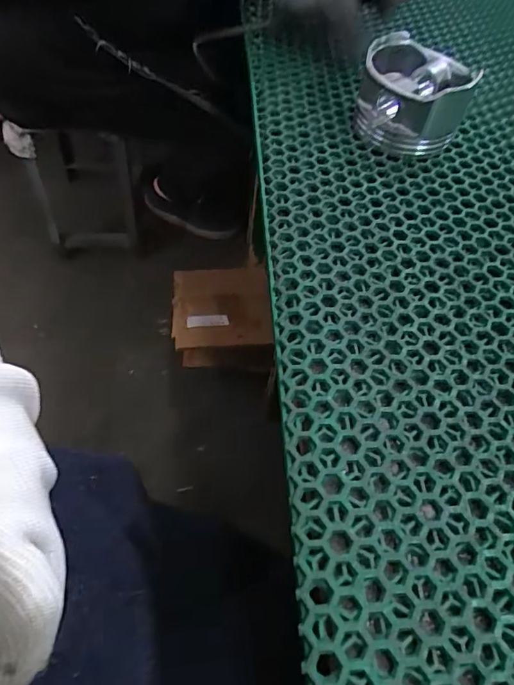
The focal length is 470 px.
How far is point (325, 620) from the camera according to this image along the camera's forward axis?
0.586 ft

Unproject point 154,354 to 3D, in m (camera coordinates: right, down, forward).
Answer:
(-0.218, 0.027, 0.998)

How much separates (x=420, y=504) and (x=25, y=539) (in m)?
0.153

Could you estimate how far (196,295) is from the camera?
1.010m

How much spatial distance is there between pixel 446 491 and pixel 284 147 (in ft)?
0.793

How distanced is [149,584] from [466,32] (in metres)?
0.534

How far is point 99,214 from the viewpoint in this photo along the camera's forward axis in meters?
1.337

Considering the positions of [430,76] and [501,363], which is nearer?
[501,363]

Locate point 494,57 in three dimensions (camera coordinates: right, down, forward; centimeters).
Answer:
(22.3, -26.8, 43.9)

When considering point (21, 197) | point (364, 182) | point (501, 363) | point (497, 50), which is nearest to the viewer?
point (501, 363)

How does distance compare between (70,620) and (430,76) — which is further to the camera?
(430,76)

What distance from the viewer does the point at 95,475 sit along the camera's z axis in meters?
0.373

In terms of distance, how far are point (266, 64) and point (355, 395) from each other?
0.970 ft

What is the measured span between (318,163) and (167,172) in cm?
84.4

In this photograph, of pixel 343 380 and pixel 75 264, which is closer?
pixel 343 380

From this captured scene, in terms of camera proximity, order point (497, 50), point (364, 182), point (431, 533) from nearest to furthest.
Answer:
point (431, 533)
point (364, 182)
point (497, 50)

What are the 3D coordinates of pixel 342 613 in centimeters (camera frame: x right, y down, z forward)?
(3.3, 10.4, 17.9)

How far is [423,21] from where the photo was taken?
1.304 ft

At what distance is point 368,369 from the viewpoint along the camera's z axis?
0.775 ft

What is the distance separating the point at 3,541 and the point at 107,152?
121.1 cm

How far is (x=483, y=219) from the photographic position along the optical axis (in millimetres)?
298

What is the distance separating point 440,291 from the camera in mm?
266

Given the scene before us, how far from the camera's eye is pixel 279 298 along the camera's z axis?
256 mm
